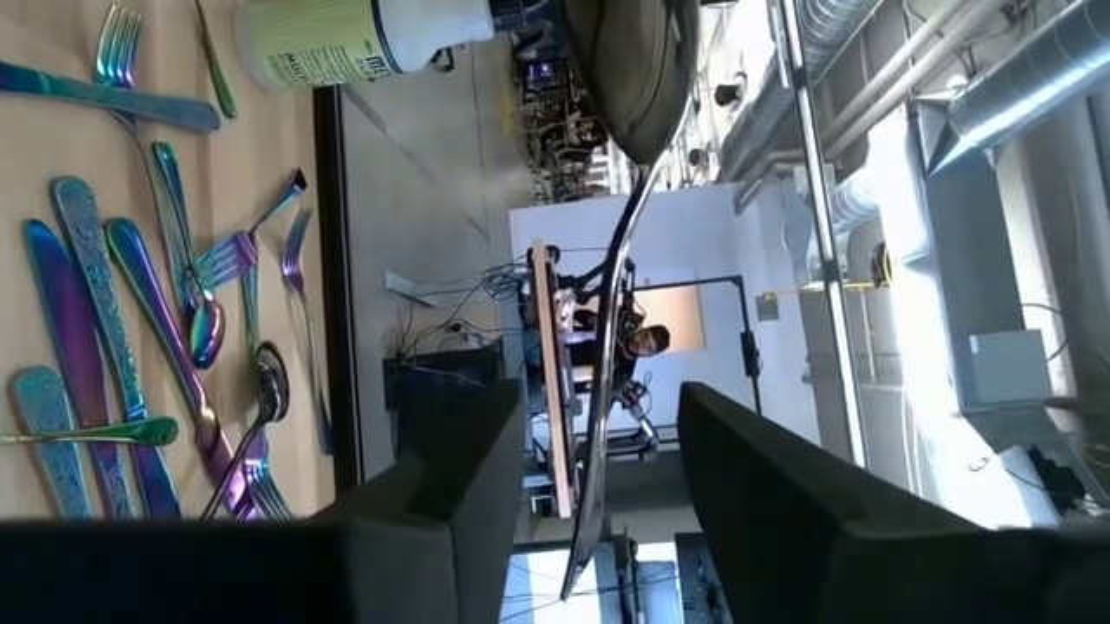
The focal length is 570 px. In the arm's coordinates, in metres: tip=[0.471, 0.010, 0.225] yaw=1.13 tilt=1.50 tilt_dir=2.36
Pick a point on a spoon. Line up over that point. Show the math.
Spoon: pixel (271, 371)
Spot straight below the gripper: left of the image
Offset right in the image ≈ 0.162 m
Offset up in the image ≈ 0.199 m
Image right, in the arm's axes = (cos(yaw), sin(yaw)) = (cos(1.13), sin(1.13)) = (0.427, 0.904)
Image up, in the arm's axes = (-sin(yaw), cos(yaw)) = (-0.904, 0.427)
Move = offset right * image right + offset up * image up = 0.162 * (0.427, 0.904) + 0.199 * (-0.904, 0.427) = (-0.111, 0.231) m
Target = tip + move = (0.471, 0.010) + (-0.111, 0.231) = (0.360, 0.241) m
Length of the move = sqrt((-0.111)^2 + 0.231^2) = 0.256 m
Lined up before the move (within 0.02 m)? 0.256 >= 0.02, so no
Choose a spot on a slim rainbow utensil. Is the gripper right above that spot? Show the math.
Slim rainbow utensil: pixel (40, 404)
Spot straight below the gripper: left of the image
Offset right in the image ≈ 0.056 m
Offset up in the image ≈ 0.083 m
Image right, in the arm's axes = (cos(yaw), sin(yaw)) = (cos(1.13), sin(1.13)) = (0.427, 0.904)
Image up, in the arm's axes = (-sin(yaw), cos(yaw)) = (-0.904, 0.427)
Move = offset right * image right + offset up * image up = 0.056 * (0.427, 0.904) + 0.083 * (-0.904, 0.427) = (-0.051, 0.086) m
Target = tip + move = (0.471, 0.010) + (-0.051, 0.086) = (0.420, 0.096) m
Length of the move = sqrt((-0.051)^2 + 0.086^2) = 0.100 m
Lined up (within 0.02 m)? 0.100 >= 0.02, so no
